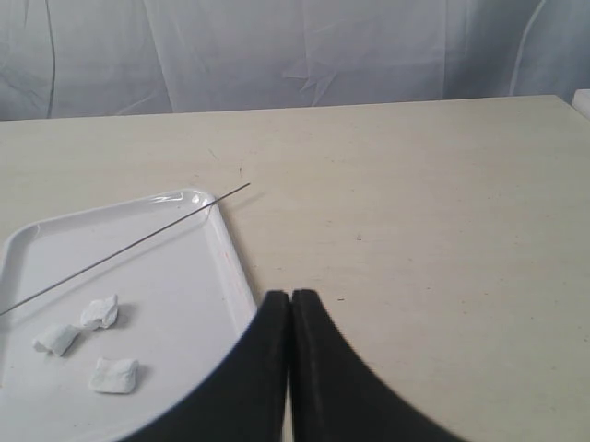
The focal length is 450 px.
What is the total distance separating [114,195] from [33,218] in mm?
82

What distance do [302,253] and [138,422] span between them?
0.18 m

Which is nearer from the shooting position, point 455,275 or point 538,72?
point 455,275

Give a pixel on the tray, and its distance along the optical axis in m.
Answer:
(226,250), 0.407 m

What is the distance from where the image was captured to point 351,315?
346 millimetres

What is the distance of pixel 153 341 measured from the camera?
0.34 metres

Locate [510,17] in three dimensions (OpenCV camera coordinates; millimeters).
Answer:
(330, -280, 699)

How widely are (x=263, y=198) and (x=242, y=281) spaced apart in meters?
0.13

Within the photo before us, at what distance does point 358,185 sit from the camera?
0.49 m

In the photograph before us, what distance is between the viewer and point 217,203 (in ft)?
1.54

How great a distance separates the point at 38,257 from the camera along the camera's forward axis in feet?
1.39

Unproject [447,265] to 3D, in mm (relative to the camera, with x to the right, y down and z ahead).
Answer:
(130, 54, 383)

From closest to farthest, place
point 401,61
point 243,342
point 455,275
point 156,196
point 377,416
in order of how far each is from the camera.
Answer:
point 377,416, point 243,342, point 455,275, point 156,196, point 401,61

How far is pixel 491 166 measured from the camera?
0.51 metres

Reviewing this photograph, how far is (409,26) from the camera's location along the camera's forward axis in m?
0.71

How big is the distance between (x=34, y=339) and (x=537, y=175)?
1.609 feet

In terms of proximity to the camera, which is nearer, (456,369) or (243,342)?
(243,342)

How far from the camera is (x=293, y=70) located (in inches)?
30.21
